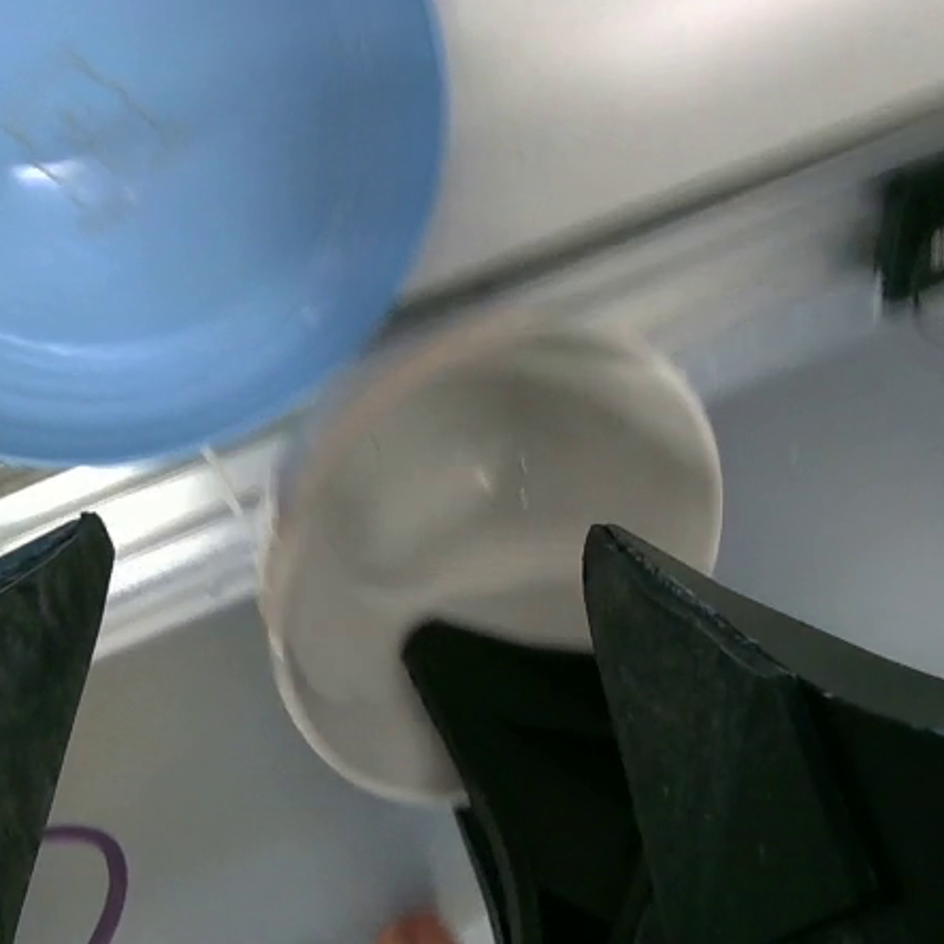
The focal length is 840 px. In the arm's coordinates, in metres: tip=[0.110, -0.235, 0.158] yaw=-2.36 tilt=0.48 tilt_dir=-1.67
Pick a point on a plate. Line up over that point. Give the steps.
Plate: at (69, 188)
Spot straight below the gripper: (190, 252)
Offset right in the picture ≈ -0.032 m
Offset up in the picture ≈ 0.023 m
Picture right, in the arm's axes = (cos(yaw), sin(yaw)) = (cos(-2.36), sin(-2.36)) = (-0.710, -0.704)
Picture up, in the arm's axes = (-sin(yaw), cos(yaw)) = (0.704, -0.710)
Move = offset right · picture right + offset up · picture up = -0.032 · (-0.710, -0.704) + 0.023 · (0.704, -0.710) = (0.039, 0.006) m
Goal = tip + move = (0.110, -0.235) + (0.039, 0.006) = (0.149, -0.229) m
Distance to move = √(0.039² + 0.006²) = 0.039 m
Lined up before moving (within 0.02 m)? 0.039 ≥ 0.02, so no
